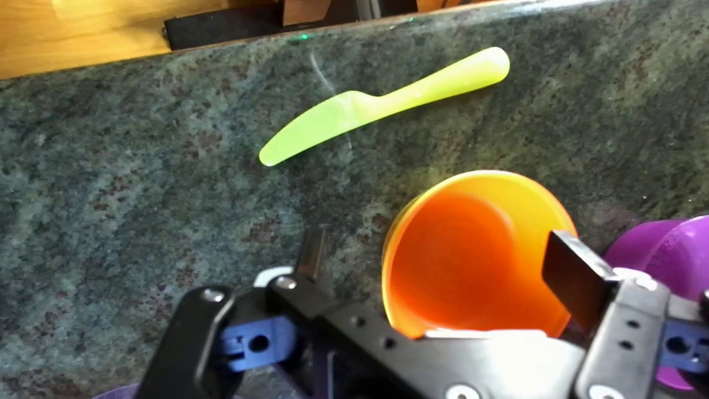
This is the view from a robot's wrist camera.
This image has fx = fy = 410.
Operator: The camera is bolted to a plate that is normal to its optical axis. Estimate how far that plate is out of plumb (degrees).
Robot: 77 deg
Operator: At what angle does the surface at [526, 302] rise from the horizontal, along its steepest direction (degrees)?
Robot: 62 deg
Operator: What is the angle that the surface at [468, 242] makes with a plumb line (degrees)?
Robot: 78 deg
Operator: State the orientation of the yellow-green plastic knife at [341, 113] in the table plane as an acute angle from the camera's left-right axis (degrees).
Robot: 20 deg
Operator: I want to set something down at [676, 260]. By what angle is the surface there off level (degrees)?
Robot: 4 deg
